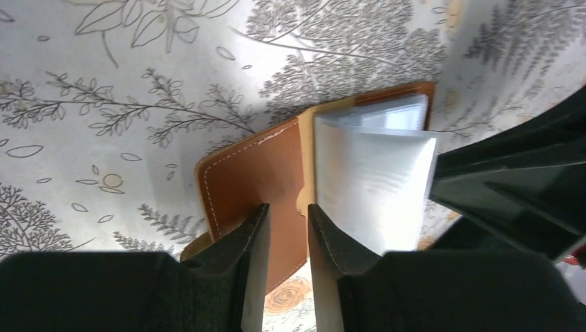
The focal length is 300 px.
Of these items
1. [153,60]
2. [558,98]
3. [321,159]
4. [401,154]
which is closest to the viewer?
[153,60]

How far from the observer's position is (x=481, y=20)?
0.595 feet

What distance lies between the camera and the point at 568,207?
156mm

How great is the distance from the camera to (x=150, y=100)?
0.124 meters

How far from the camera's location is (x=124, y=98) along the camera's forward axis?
120mm

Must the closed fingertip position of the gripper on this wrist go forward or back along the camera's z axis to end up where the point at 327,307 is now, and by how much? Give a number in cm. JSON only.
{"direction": "back", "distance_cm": 7.9}

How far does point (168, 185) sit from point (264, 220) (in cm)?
5.9

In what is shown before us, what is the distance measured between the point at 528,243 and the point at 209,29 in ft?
0.648

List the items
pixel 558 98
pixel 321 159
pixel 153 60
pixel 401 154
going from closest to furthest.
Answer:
pixel 153 60
pixel 401 154
pixel 321 159
pixel 558 98

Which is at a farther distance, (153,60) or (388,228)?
(388,228)

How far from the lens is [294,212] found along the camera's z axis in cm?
16.7

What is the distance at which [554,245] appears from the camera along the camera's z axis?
0.519ft

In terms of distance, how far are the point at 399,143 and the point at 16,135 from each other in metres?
0.156

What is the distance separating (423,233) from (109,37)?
0.282 meters

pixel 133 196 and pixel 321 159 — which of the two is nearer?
pixel 133 196

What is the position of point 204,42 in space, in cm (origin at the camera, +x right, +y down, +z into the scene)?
(-3.7, -5.2, 12.2)

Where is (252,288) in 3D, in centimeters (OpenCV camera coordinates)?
(-1.1, 3.2, 8.1)

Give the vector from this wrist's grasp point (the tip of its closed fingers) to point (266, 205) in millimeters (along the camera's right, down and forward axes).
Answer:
(-11, -2, -12)

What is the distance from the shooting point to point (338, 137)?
151 mm

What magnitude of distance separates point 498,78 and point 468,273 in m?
0.239

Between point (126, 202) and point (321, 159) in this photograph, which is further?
point (321, 159)

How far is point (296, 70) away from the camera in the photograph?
0.146 metres

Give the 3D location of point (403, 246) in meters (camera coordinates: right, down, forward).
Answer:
(0.062, 0.044, 0.169)

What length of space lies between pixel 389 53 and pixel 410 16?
0.021m

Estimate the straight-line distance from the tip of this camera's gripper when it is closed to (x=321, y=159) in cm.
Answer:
3.3

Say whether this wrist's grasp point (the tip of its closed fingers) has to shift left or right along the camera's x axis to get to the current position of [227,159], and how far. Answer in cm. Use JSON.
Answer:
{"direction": "left", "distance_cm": 2.7}

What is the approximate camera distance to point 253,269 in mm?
83
